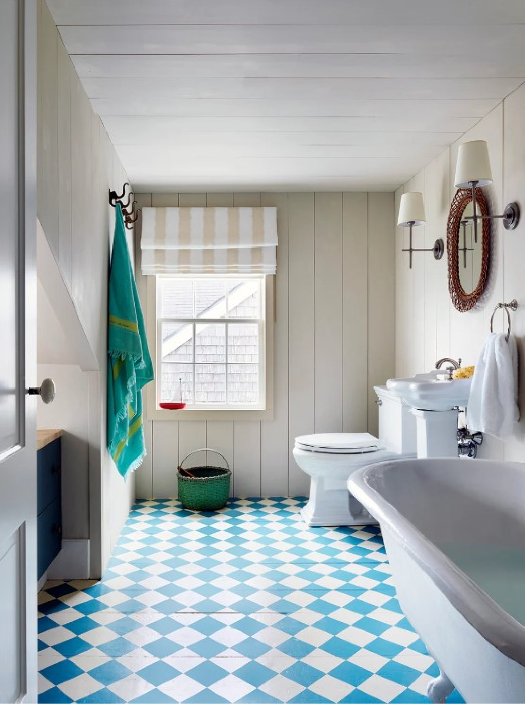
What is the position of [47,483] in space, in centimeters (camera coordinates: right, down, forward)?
(-98, 60, 280)

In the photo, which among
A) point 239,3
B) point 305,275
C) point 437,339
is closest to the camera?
point 239,3

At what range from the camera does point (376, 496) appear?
187cm

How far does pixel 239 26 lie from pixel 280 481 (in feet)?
10.5

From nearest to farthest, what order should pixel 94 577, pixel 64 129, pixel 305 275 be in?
pixel 64 129 < pixel 94 577 < pixel 305 275

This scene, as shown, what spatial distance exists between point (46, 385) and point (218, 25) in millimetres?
1503

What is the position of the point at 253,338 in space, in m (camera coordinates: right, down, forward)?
(-0.07, -0.10, 4.60)

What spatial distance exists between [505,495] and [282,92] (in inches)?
75.9

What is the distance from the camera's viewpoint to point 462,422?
11.0 feet

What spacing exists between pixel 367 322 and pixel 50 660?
10.2ft

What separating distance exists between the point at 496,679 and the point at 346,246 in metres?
3.65

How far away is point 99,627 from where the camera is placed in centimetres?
254

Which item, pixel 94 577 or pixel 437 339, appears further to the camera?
pixel 437 339

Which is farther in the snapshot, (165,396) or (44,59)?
(165,396)

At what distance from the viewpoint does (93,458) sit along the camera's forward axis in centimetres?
309

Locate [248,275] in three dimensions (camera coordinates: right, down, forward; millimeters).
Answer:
(-99, -558, 4492)

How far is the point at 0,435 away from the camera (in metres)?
1.20

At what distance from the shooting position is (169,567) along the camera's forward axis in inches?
126

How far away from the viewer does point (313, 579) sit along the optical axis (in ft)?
10.0

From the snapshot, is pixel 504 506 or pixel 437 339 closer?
pixel 504 506

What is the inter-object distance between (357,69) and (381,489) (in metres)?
1.69

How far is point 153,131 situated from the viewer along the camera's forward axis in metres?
3.27

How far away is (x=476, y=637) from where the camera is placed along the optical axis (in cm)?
127
